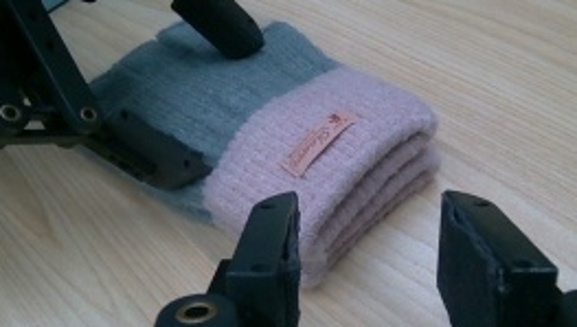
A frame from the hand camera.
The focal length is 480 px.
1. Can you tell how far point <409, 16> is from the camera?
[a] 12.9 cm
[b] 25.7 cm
b
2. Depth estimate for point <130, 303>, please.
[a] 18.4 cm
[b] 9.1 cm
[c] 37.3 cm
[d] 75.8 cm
a
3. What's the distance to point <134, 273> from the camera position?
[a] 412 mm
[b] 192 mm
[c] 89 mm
b
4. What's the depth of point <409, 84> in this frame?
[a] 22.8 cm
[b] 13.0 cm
a
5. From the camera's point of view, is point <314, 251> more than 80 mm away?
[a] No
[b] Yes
b
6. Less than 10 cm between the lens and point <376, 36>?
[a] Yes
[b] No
b
